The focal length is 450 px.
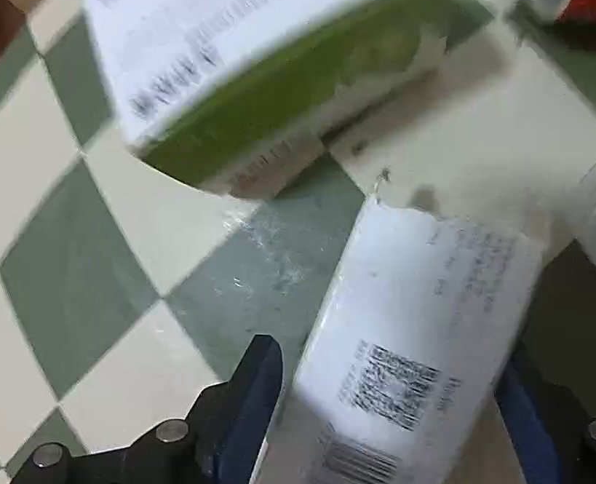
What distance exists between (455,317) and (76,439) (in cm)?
18.0

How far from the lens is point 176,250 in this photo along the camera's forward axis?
0.542ft

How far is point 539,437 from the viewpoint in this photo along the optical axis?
0.07 meters

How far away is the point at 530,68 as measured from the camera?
13.5 cm

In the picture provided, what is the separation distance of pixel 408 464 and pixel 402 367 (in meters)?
0.02

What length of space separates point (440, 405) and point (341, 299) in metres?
0.03

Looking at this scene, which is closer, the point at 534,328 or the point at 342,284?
the point at 342,284

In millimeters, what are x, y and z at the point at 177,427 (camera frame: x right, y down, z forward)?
(-24, 35, 78)

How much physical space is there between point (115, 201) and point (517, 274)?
0.15m

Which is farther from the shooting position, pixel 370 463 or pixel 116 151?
pixel 116 151

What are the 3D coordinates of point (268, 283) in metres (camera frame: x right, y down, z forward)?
(-0.010, 0.014, 0.154)

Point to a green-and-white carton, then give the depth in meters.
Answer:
(263, 25), 0.098 meters

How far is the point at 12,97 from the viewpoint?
20.5cm

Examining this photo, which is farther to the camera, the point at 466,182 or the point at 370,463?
the point at 466,182

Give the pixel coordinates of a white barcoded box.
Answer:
[423,345]

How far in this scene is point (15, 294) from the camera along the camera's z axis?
0.19m

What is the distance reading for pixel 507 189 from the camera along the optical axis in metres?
0.13

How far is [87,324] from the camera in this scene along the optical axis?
6.90 inches

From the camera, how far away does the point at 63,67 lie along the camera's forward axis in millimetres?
194
